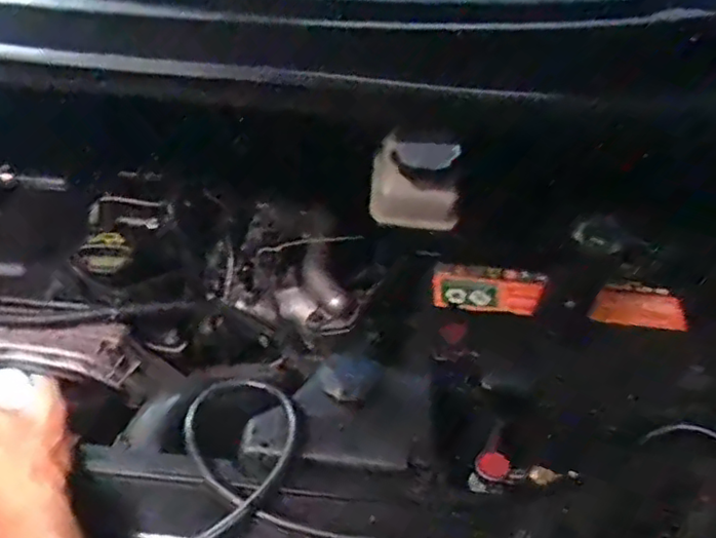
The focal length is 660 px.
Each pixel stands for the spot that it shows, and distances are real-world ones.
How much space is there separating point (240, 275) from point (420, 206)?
0.260 meters

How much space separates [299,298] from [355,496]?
30.2 centimetres

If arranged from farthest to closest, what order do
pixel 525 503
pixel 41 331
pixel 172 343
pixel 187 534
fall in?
pixel 172 343
pixel 41 331
pixel 525 503
pixel 187 534

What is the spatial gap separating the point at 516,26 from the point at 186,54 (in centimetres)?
34.7

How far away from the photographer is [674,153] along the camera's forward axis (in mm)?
545

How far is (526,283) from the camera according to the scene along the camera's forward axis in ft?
2.541

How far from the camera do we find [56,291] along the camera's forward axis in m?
0.732

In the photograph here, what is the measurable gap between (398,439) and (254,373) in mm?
234

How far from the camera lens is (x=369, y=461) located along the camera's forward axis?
56.2 centimetres

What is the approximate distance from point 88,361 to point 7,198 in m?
0.266

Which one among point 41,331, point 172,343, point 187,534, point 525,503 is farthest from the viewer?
point 172,343

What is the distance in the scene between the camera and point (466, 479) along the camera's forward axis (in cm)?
59.3

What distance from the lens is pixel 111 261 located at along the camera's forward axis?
2.288 feet

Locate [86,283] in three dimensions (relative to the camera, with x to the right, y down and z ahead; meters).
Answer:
(-0.289, 0.016, 0.705)

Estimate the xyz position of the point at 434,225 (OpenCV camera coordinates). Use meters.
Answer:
(0.074, -0.042, 0.642)

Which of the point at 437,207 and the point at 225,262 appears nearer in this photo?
the point at 437,207

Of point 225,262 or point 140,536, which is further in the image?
point 225,262

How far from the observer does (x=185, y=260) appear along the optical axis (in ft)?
2.544

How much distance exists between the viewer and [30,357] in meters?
0.657

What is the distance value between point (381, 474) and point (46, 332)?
0.365m

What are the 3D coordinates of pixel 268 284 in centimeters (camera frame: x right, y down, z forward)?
(-10.7, 1.9, 78.9)

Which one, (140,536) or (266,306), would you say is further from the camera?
(266,306)

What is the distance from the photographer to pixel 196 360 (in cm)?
74.0
